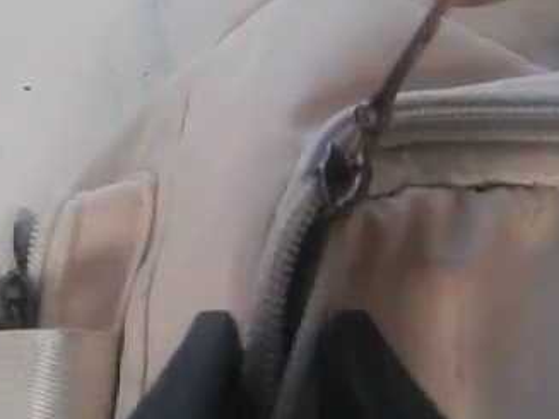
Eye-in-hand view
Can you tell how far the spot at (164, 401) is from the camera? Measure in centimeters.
9.2
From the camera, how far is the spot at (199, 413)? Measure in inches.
3.5
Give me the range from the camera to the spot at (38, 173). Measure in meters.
0.308
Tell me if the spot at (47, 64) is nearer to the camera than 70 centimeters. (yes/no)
yes
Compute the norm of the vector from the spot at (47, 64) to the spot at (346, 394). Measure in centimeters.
25.5
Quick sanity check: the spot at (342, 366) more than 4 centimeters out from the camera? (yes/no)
yes
